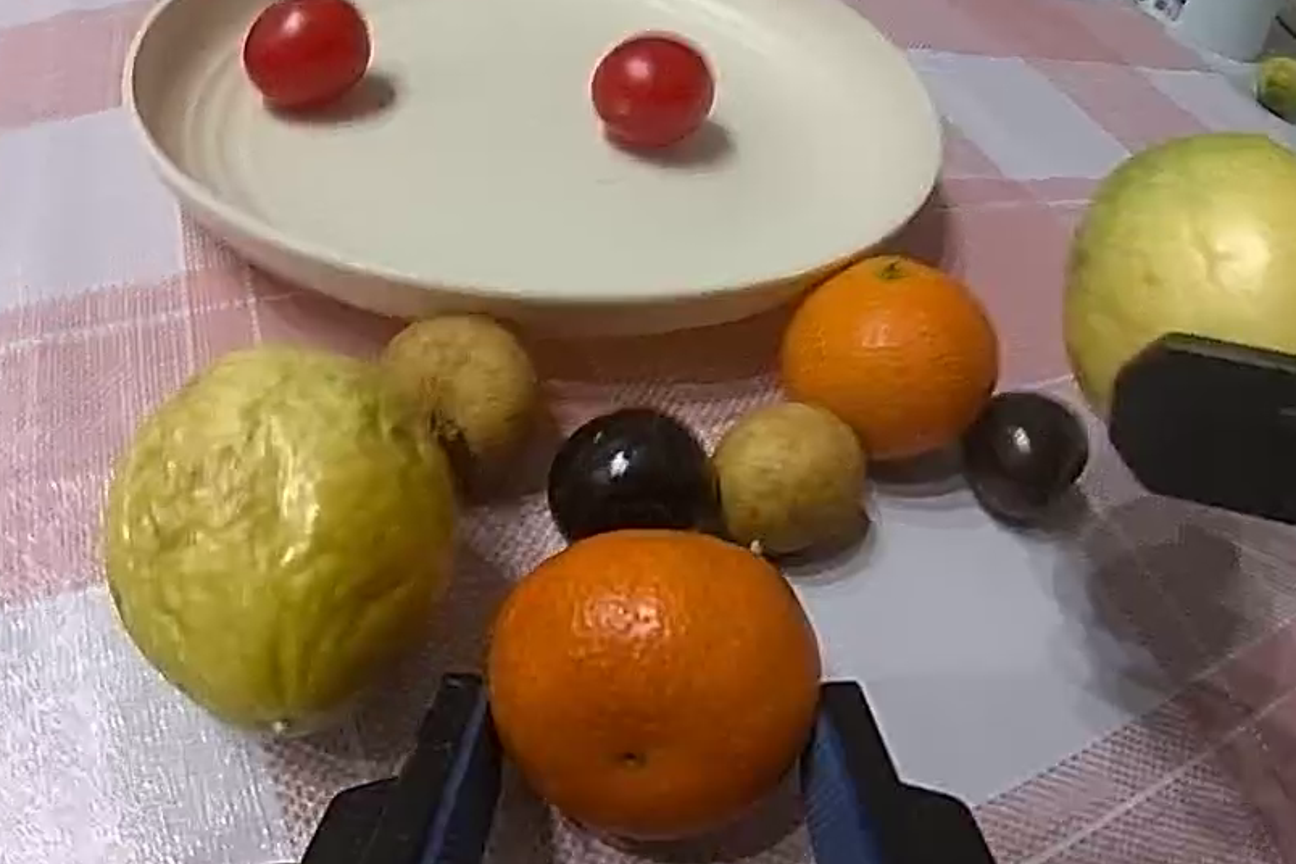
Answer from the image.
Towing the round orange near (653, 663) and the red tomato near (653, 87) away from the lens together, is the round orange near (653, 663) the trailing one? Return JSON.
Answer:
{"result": "yes"}
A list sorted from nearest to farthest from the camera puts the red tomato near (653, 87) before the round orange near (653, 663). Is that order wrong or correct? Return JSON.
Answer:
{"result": "wrong"}
